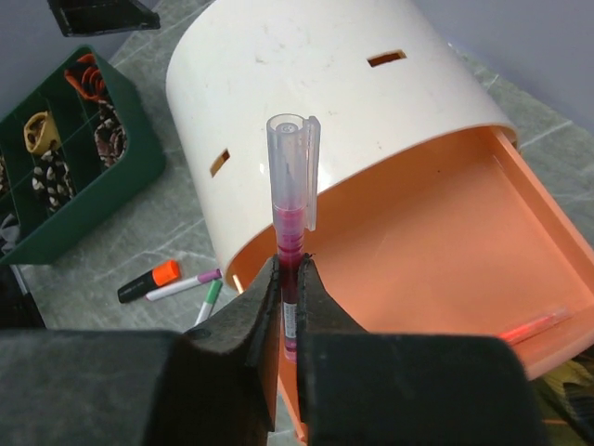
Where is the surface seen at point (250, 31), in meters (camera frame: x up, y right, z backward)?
(0.118, -0.034, -0.226)

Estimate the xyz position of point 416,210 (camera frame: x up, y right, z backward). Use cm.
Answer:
(0.7, 7.4, -24.1)

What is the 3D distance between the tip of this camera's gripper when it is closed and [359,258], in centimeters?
10.8

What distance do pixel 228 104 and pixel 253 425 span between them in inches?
7.48

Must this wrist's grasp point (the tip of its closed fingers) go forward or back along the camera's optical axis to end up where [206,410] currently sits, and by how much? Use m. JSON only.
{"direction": "back", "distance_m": 0.096}

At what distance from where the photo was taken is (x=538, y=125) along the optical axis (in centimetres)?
38.8

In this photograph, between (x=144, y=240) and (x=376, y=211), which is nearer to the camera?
(x=376, y=211)

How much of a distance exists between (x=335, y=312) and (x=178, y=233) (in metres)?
0.475

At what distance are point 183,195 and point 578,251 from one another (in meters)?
0.476

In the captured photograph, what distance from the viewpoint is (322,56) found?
0.206m

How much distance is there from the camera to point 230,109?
223 millimetres

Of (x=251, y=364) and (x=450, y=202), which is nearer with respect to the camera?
(x=251, y=364)

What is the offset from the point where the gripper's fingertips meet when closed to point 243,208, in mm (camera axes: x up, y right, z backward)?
(26, -30, -61)

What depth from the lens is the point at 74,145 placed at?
55.0 centimetres

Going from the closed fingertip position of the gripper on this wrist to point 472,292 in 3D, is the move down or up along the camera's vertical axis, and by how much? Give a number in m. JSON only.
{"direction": "down", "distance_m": 0.025}

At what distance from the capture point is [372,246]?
247 millimetres

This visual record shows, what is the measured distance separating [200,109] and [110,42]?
0.550m

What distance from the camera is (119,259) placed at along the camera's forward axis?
0.555 meters

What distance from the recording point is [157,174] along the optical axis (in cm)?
55.0

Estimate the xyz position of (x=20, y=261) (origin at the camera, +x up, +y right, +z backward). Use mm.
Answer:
(-61, -429, -546)

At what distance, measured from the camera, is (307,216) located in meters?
0.126

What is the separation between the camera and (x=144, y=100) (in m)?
0.604

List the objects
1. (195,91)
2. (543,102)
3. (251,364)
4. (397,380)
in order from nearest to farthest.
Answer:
(397,380), (251,364), (195,91), (543,102)

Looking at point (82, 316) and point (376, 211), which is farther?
point (82, 316)

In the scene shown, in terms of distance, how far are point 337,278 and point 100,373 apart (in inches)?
8.86

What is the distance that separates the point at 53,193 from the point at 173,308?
254mm

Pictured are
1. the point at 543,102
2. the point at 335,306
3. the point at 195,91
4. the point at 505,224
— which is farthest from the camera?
the point at 543,102
